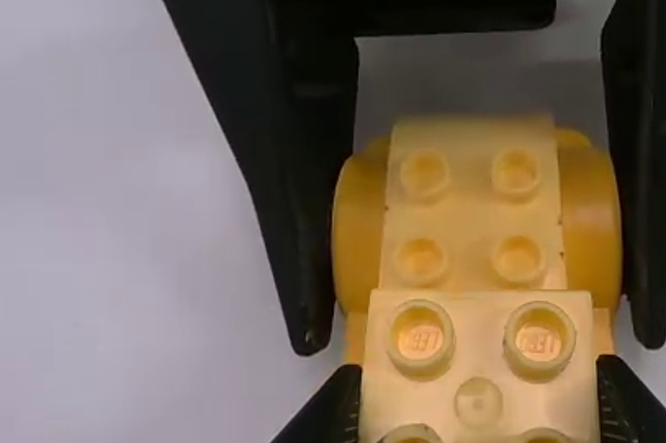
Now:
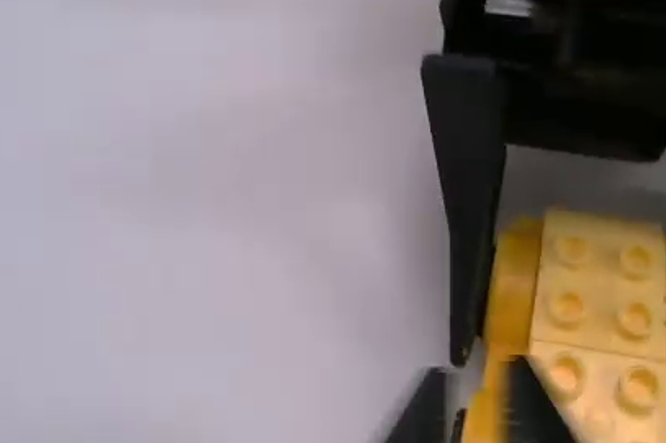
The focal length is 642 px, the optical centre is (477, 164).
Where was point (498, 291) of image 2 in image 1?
[341, 249]
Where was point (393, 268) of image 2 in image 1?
[246, 222]
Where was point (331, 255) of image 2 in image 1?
[167, 220]
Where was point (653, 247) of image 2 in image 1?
[539, 149]
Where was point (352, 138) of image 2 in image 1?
[183, 63]
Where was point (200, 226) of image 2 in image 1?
[0, 213]
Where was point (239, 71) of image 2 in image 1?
[34, 3]
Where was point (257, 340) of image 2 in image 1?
[83, 347]
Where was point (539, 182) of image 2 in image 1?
[421, 76]
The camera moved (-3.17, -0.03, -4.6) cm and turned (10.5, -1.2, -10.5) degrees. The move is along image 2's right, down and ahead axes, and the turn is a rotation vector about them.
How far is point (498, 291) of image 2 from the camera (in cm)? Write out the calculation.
In image 1: (341, 249)
Lens distortion: small
With the camera's turn undone = (341, 249) rotated by (-10.5, 1.2, 10.5) degrees = (325, 345)
Shift in x = 325 − 498 = -173 px
Pixels from centre = 325 − 477 = -152 px
Depth = (focal length × move right − pixels from centre × move ahead) ÷ shift = (642 × (-3.17) − (-152) × (-4.6)) ÷ (-173) = (-2035.14 − 699.2) ÷ (-173) = -2734.34 ÷ (-173) = 15.8 cm
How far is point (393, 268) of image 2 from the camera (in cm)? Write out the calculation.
In image 1: (246, 222)
Lens distortion: small
With the camera's turn undone = (246, 222) rotated by (-10.5, 1.2, 10.5) degrees = (237, 299)
Shift in x = 237 − 393 = -156 px
Pixels from centre = 237 − 477 = -240 px
Depth = (focal length × move right − pixels from centre × move ahead) ÷ shift = (642 × (-3.17) − (-240) × (-4.6)) ÷ (-156) = (-2035.14 − 1104) ÷ (-156) = -3139.14 ÷ (-156) = 20.1 cm
